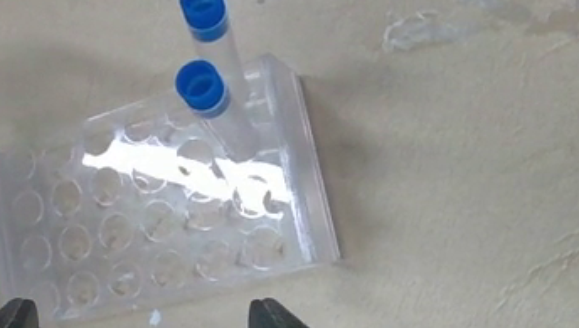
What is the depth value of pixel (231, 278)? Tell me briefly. Looking through the camera, pixel (231, 278) is about 0.293 m away.
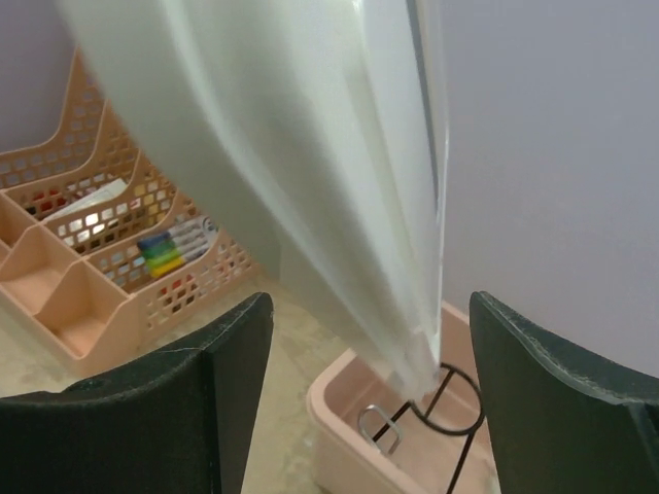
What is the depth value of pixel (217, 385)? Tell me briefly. Looking through the camera, pixel (217, 385) is about 0.098 m away.
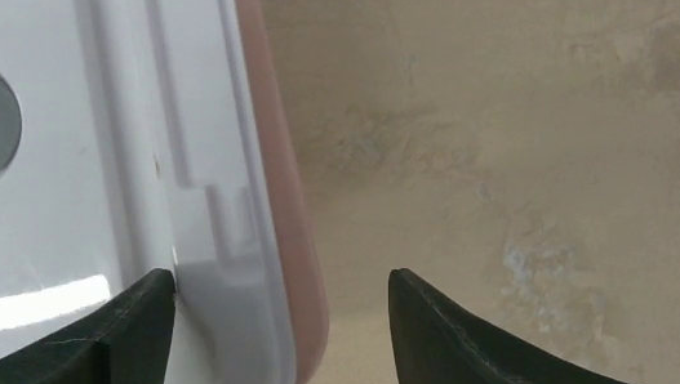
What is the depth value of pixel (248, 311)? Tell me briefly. Looking through the camera, pixel (248, 311) is about 0.157 m away.
